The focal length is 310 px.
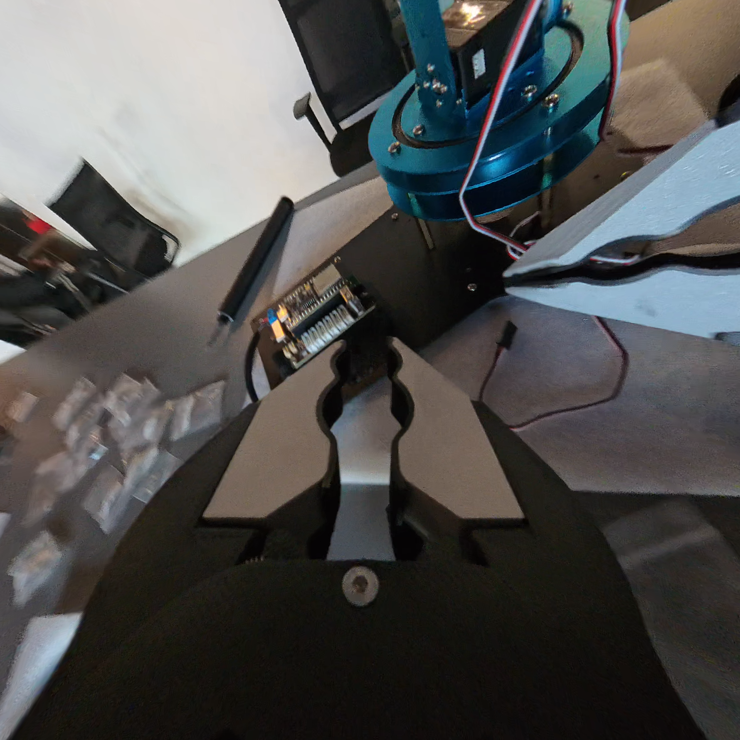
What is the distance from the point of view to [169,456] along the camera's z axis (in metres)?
0.267

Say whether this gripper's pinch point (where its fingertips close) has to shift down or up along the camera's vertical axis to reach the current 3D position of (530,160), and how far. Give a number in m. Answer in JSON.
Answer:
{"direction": "up", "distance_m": 0.077}

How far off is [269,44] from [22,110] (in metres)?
1.561

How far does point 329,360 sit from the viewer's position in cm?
11.5

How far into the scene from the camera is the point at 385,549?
160 mm

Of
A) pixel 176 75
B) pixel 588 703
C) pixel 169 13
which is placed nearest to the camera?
pixel 588 703

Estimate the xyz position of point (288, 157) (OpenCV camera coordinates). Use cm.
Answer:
(-56.5, -147.5, 215.0)

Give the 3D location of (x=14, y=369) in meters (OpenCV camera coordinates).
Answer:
(-0.642, 0.000, 0.561)

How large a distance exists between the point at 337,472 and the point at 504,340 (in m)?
0.128

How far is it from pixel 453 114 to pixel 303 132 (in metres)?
2.404

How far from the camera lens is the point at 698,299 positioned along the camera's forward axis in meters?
0.095

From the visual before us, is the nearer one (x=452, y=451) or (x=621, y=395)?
(x=452, y=451)

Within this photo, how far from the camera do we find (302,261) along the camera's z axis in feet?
0.968

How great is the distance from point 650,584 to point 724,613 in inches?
0.74

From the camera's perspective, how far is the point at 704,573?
0.355 ft

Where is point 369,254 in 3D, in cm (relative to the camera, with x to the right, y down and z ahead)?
(0.0, -9.1, 24.6)

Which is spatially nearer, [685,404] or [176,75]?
[685,404]

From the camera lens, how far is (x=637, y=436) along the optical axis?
131mm

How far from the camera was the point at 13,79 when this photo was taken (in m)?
1.738

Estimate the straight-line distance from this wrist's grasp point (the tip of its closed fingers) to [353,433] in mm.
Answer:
68

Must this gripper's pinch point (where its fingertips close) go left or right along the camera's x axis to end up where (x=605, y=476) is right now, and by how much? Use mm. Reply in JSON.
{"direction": "right", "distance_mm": 99}

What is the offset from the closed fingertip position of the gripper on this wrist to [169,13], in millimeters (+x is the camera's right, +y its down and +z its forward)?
(-1001, -1769, 1401)

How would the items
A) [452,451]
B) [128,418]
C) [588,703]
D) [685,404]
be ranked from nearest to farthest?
[588,703], [452,451], [685,404], [128,418]

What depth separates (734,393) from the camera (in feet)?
0.406

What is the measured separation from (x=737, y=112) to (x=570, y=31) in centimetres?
11.5

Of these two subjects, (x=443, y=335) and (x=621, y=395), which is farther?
(x=443, y=335)

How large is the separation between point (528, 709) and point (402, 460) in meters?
0.044
